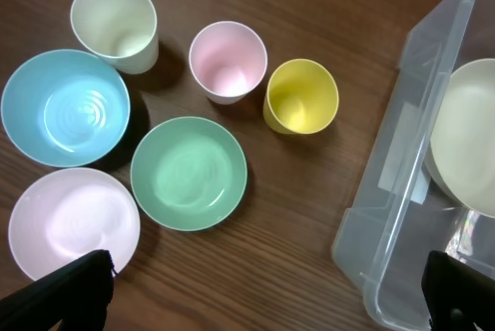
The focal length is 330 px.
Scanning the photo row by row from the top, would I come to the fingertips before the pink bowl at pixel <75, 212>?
nope
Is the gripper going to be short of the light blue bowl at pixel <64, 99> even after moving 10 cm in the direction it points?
yep
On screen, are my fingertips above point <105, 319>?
yep
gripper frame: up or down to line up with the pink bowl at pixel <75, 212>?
down
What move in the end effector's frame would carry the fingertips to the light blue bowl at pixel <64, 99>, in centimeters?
left: 23.0 cm, down: 3.4 cm, forward: 27.8 cm
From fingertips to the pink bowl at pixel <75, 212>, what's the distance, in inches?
around 13.3 in
